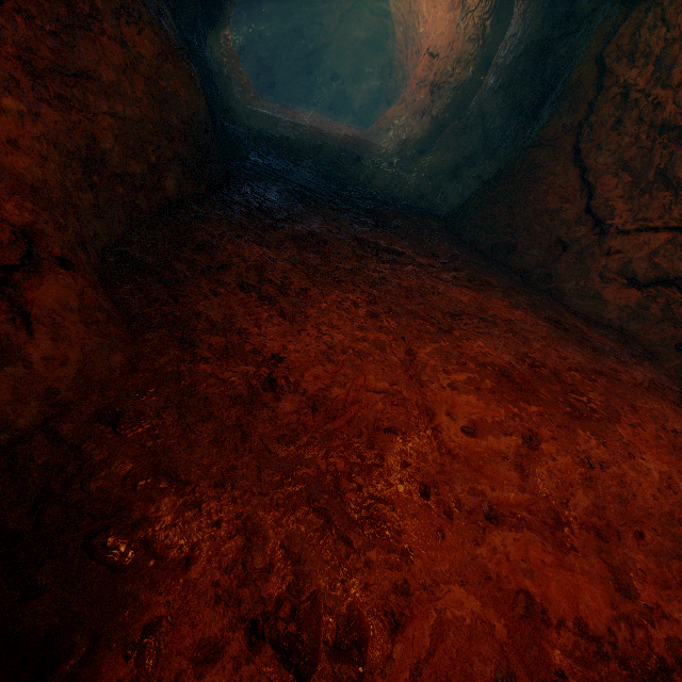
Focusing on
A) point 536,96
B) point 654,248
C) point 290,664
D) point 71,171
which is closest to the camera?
point 290,664

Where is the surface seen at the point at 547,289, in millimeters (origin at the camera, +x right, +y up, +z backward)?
(2457, 616, -4062)

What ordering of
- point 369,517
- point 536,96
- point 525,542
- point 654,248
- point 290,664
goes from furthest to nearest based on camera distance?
point 536,96
point 654,248
point 525,542
point 369,517
point 290,664

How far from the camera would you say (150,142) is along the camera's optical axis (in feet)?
8.42

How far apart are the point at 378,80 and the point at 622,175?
43.9 feet

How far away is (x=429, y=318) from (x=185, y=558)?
2.26 m

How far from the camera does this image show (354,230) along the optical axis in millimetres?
3854

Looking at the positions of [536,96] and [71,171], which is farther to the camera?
[536,96]

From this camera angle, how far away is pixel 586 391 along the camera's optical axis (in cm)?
237

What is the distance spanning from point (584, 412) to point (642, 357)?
1769mm

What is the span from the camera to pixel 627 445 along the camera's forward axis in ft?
6.63

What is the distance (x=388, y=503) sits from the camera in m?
1.44

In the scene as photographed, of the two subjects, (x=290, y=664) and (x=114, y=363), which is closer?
(x=290, y=664)

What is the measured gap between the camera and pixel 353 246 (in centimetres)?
342

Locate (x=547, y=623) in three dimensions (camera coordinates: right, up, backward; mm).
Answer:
(756, -1037, -1250)

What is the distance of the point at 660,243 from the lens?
11.5ft

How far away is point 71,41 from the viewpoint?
1965 millimetres

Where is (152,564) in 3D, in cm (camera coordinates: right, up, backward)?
(-57, -68, -104)

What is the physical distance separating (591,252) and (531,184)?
4.10 feet

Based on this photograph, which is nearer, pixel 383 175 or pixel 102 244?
pixel 102 244

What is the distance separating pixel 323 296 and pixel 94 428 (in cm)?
166

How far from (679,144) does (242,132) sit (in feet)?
19.1

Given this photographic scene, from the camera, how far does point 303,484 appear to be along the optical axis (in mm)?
1392
